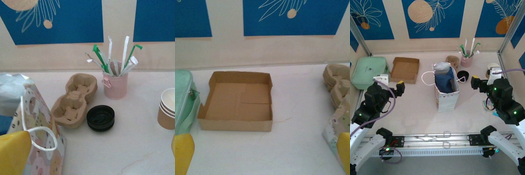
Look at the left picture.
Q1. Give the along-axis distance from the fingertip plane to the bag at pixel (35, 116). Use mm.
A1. 136 millimeters

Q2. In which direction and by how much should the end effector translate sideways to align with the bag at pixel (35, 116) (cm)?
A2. 11.9 centimeters to the left

